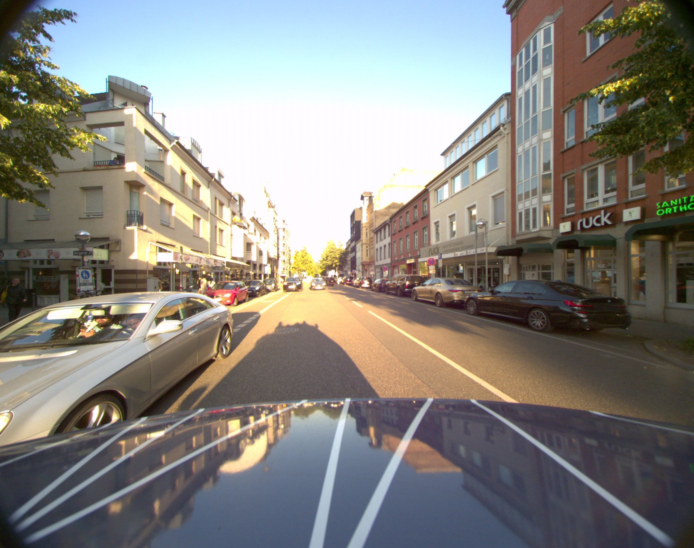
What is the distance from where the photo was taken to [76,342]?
3.02 meters

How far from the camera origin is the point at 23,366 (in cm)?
239

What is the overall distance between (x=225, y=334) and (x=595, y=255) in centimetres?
1462

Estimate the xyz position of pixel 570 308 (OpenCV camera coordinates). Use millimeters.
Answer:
(5450, 782, 5974)

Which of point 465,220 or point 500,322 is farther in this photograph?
point 465,220

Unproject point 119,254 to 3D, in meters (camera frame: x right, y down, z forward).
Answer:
(-12.00, -1.14, 12.78)

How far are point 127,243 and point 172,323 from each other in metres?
13.2

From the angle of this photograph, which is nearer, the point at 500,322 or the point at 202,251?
the point at 500,322

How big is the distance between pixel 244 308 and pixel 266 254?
3049 cm

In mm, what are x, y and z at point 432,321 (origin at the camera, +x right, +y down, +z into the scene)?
(2978, 1591, 8593)

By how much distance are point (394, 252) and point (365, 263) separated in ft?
48.5

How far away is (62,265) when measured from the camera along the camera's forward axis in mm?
13262

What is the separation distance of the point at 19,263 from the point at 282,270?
49.4 m

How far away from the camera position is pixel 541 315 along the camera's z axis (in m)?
6.59

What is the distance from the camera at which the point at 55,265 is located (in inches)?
523

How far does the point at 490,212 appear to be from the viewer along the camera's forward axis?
14.9 meters

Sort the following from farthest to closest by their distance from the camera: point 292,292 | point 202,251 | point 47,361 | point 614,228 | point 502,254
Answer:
point 292,292, point 202,251, point 502,254, point 614,228, point 47,361

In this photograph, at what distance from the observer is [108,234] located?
12.9 meters

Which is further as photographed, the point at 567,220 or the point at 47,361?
the point at 567,220

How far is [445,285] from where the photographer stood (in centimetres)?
1206

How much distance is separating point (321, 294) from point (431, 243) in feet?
36.5

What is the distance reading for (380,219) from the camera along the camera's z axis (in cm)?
4362

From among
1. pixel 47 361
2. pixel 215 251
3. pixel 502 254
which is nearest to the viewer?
pixel 47 361
